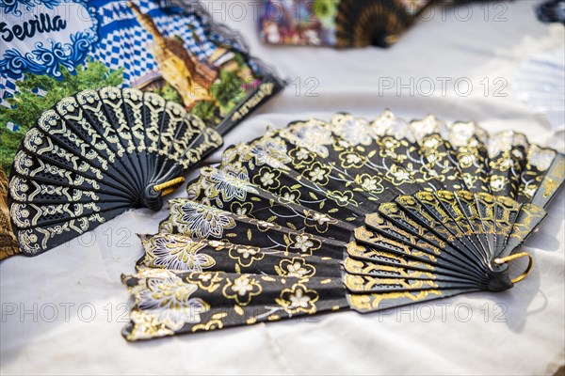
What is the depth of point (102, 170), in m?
0.734
